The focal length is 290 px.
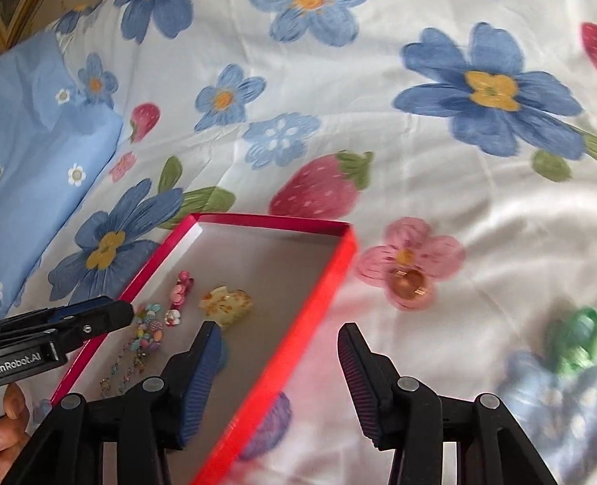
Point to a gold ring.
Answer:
[409, 283]

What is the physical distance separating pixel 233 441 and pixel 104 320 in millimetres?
110

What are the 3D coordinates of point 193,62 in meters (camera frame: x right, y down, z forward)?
(-0.187, -0.337, 0.445)

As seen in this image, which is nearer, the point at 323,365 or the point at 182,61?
the point at 323,365

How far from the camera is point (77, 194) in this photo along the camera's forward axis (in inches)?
20.13

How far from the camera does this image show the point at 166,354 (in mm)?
227

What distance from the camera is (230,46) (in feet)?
1.345

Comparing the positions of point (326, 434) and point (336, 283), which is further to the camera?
point (336, 283)

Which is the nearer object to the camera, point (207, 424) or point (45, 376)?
point (207, 424)

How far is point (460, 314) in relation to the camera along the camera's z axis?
0.549ft

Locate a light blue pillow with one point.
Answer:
(10,155)

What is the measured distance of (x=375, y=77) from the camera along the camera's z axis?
376 millimetres

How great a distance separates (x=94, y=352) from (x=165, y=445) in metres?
0.269

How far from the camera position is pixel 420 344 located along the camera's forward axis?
166 mm

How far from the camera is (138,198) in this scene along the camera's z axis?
433 millimetres

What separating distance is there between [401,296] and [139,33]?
638mm

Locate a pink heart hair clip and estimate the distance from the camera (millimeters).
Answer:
[179,291], 264 millimeters

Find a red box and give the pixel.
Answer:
[309,302]

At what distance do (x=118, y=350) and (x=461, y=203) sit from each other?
360 mm

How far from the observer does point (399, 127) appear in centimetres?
31.5

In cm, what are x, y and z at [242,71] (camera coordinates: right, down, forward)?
(-9.0, -29.6, 44.0)
